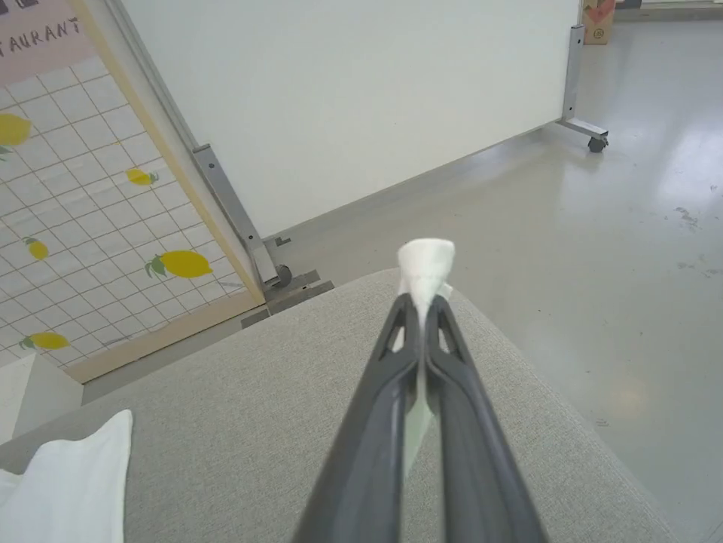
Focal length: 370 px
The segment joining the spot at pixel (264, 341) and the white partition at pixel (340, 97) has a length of 28 inches.
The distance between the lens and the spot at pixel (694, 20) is 74 inches.
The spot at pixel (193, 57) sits 31 inches from the camera.
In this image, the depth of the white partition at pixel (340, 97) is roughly 37 inches.
